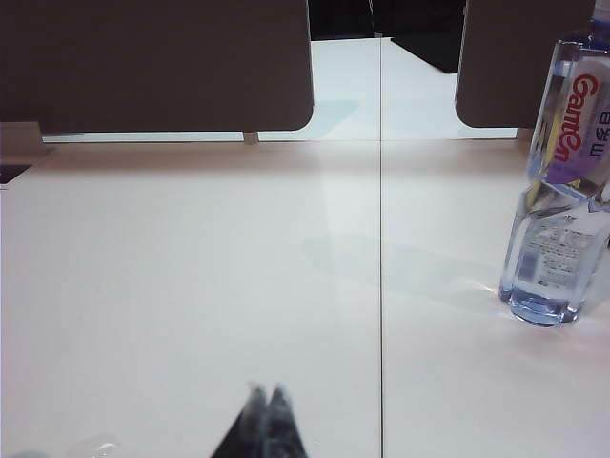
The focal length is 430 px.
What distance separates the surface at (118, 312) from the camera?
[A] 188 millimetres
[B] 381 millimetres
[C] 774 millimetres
B
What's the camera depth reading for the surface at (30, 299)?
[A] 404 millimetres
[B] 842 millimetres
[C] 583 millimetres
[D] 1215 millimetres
A
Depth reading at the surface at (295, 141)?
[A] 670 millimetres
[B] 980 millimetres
A
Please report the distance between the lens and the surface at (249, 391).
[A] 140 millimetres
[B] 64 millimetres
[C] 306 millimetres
C
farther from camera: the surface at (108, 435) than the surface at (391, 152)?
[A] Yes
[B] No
B
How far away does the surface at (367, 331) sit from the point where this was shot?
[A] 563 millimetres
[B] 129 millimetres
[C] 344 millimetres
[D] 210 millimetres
C
